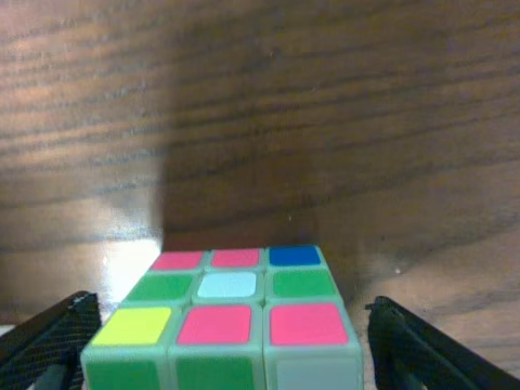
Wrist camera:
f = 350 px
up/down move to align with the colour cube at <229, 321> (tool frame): up by 1.5 centimetres
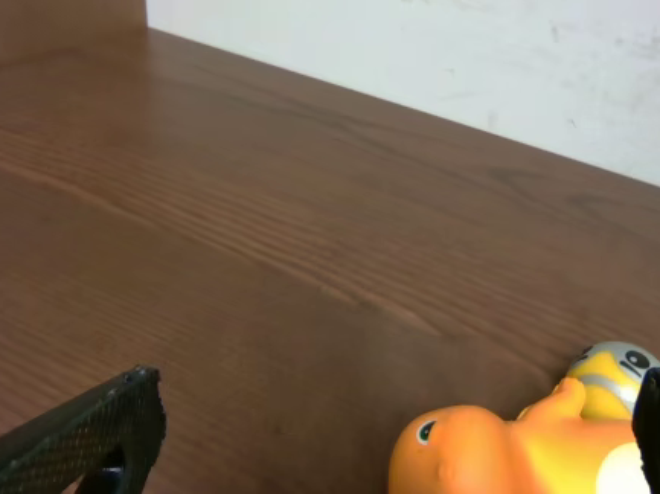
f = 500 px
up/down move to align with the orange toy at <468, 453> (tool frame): down by 9.7 centimetres
